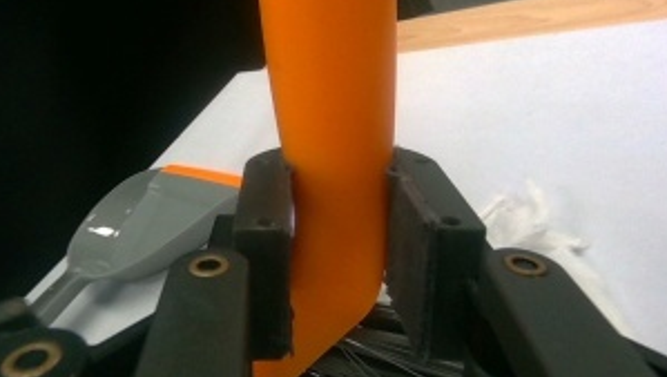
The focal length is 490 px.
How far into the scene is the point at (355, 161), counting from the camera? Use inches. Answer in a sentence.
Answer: Relative to the camera, the point at (355, 161) sits at a depth of 3.6 in.
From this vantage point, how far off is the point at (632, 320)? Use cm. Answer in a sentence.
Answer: The point at (632, 320) appears at a camera distance of 20.7 cm.
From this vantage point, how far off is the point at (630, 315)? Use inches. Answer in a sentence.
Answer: From the lens, the point at (630, 315) is about 8.2 in away.
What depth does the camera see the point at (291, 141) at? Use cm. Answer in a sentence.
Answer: From the viewpoint of this photo, the point at (291, 141) is 9.3 cm away.
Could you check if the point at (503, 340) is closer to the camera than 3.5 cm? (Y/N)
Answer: N
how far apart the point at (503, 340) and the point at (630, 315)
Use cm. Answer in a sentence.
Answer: In the real scene, the point at (503, 340) and the point at (630, 315) are separated by 17.5 cm, point to point.
